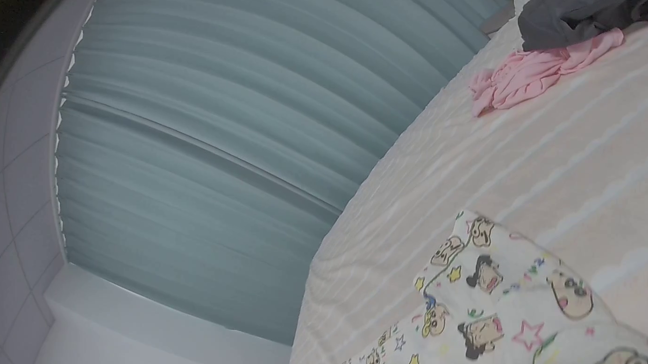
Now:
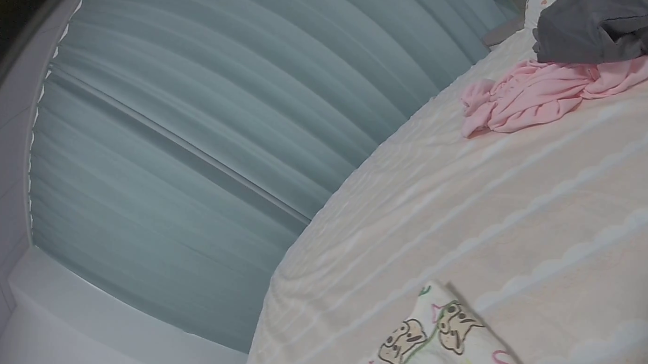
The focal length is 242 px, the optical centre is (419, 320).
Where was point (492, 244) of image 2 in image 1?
[503, 182]
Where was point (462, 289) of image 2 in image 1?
[484, 213]
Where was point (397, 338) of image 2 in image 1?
[443, 250]
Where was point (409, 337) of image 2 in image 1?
[452, 247]
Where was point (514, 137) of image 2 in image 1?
[512, 111]
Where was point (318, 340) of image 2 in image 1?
[372, 286]
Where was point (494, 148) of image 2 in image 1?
[499, 121]
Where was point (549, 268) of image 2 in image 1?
[540, 185]
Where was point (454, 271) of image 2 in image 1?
[478, 204]
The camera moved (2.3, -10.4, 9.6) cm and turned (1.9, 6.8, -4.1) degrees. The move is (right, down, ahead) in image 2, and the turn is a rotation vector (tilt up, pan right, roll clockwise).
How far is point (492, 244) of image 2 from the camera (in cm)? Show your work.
In image 1: (503, 182)
Lens distortion: too large to triangulate
Depth by eye ≈ 23.2 cm
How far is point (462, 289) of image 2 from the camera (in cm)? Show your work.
In image 1: (484, 213)
Lens distortion: too large to triangulate
Depth by eye ≈ 23.7 cm
